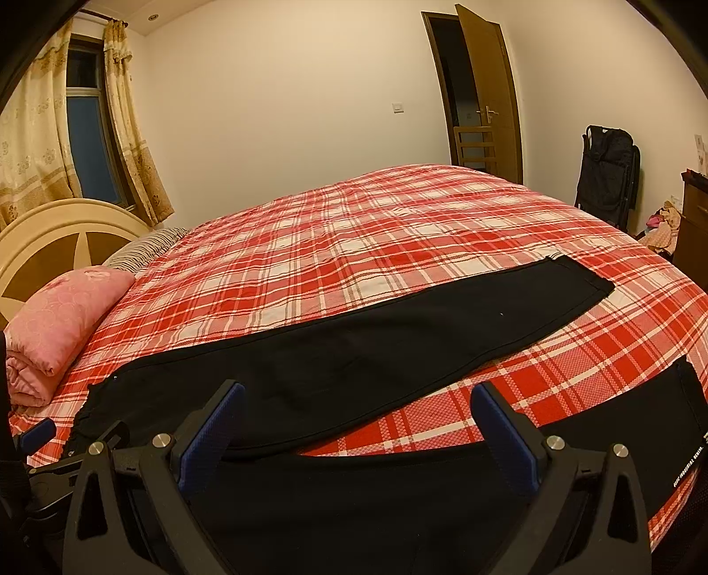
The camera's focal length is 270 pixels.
farther target (the door seen at (487, 89), the pants seen at (354, 354)):
The door.
depth reading for the spot at (214, 289):
534 millimetres.
range to the striped pillow seen at (146, 248):
936 millimetres.
camera depth of the spot at (280, 204):
1146 millimetres.
the spot at (227, 151) observed depth:
1651 millimetres.
